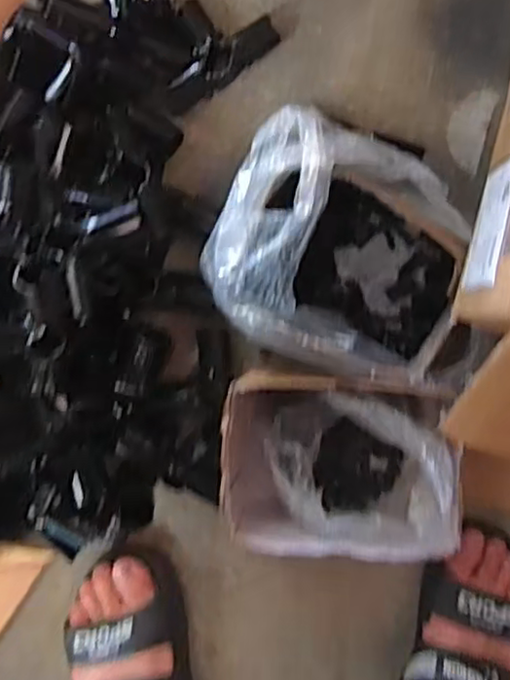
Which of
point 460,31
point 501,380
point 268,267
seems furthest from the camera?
point 460,31

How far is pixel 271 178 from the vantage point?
0.52m

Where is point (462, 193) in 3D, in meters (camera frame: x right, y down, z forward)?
(0.208, -0.147, 0.603)

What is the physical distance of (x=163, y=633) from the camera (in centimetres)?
66.9

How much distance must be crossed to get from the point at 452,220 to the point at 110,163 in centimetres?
30.9

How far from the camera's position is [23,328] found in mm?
530

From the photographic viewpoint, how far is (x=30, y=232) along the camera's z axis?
0.54m

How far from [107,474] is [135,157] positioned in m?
0.29

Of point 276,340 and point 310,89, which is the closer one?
point 276,340

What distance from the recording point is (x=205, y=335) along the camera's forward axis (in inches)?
24.95

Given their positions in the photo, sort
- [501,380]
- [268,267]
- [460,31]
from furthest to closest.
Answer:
[460,31] > [268,267] > [501,380]

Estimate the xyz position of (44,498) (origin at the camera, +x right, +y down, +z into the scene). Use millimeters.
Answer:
(-183, 137, 635)

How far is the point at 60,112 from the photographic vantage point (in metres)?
0.59

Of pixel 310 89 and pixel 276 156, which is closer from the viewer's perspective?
pixel 276 156

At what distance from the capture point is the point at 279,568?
69.2cm

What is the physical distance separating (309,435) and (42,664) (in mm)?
375

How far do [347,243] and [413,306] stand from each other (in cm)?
9.1

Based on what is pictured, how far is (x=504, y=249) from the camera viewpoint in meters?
0.43

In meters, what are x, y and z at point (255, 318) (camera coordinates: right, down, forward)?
(0.003, -0.020, 0.541)

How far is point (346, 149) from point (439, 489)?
0.950 ft

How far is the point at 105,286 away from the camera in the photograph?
55.2cm

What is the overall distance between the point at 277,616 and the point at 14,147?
1.704 ft
